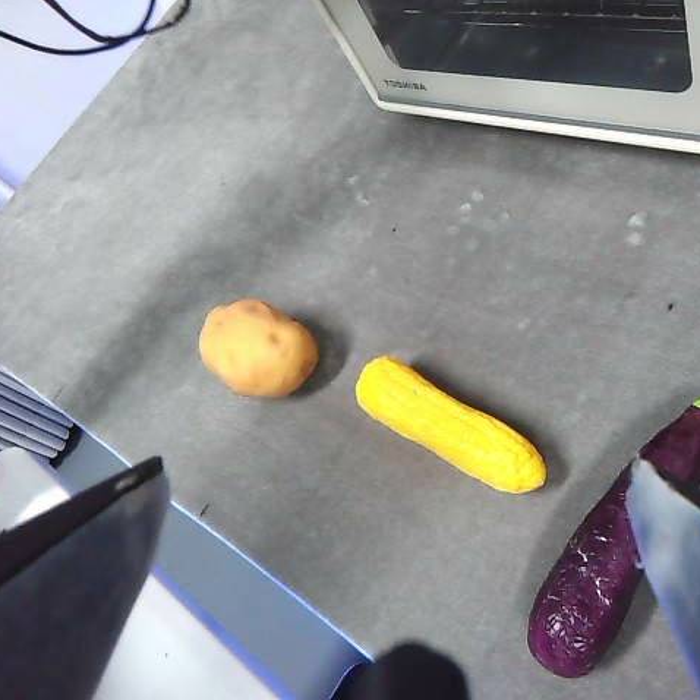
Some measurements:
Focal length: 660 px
In this shot, which object is closer to the gripper's fingertips, the bumpy yellow corn cob at x=475, y=442 or the potato at x=258, y=349?
=> The bumpy yellow corn cob.
So if the dark purple vegetable at x=586, y=593 were to go to where the potato at x=258, y=349 is, what's that move in the camera's left/right, up/down and forward/back? Give it in mm.
=> 176 mm left, 108 mm up, 139 mm forward.
